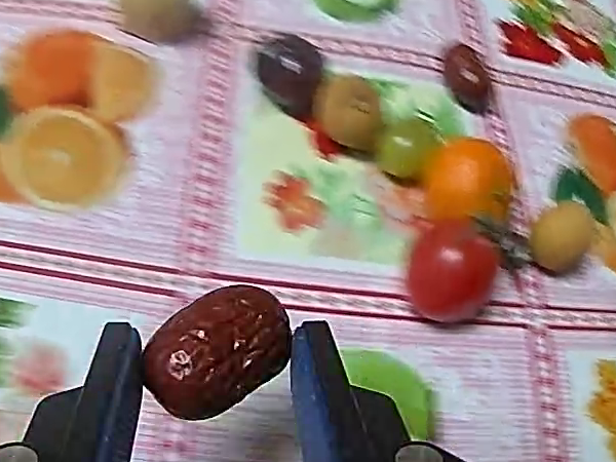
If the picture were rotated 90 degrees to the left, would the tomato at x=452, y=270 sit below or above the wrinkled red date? Above
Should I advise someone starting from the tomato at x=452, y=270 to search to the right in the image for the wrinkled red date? No
